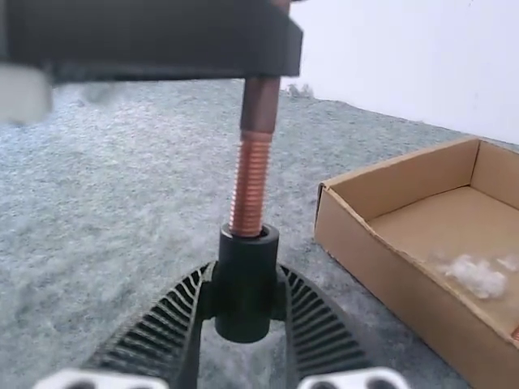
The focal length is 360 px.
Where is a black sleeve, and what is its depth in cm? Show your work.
Location: (245, 284)
Edges: (212, 281), (276, 286)
Apparent span = sqrt((276 - 212)^2 + (286 - 281)^2) = 64 px
Actual span ≈ 2.1 cm
Distance from the camera = focal length * actual span / apparent span = 360 * 2.1 / 64 = 11.8 cm
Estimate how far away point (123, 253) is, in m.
0.229
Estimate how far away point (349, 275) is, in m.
0.219
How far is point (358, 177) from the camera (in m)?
0.238
